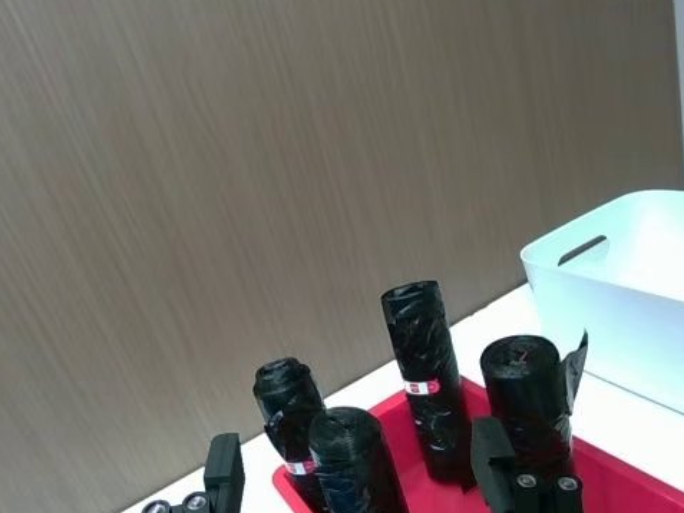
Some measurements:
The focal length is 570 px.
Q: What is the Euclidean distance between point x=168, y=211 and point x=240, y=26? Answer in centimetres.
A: Point x=168, y=211 and point x=240, y=26 are 18.4 centimetres apart.
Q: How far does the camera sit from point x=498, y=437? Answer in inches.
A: Point x=498, y=437 appears at a camera distance of 6.6 inches.
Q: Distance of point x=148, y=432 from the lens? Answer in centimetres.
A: In this image, the depth of point x=148, y=432 is roughly 55.0 centimetres.
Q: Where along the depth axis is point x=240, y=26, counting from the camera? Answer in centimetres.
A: The distance from the camera to point x=240, y=26 is 52.2 centimetres.
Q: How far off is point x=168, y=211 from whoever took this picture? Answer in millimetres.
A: Point x=168, y=211 appears at a camera distance of 523 millimetres.
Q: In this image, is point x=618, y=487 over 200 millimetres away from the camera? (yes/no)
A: yes
